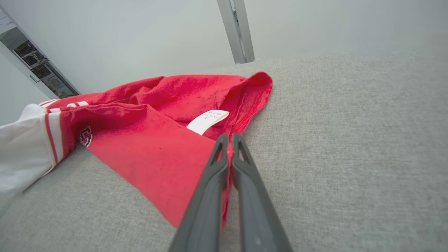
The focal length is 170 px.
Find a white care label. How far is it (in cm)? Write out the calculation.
Location: (207, 121)
Endpoints: (193, 130), (221, 110)
Apparent size = √((221 − 193)² + (130 − 110)²) = 34 px
Physical size ≈ 3.4 cm
Depth = focal length × physical size ÷ apparent size = 170 × 3.4 ÷ 34 = 17.0 cm
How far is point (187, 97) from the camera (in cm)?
23.2
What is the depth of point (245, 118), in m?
0.18
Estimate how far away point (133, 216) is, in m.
0.15
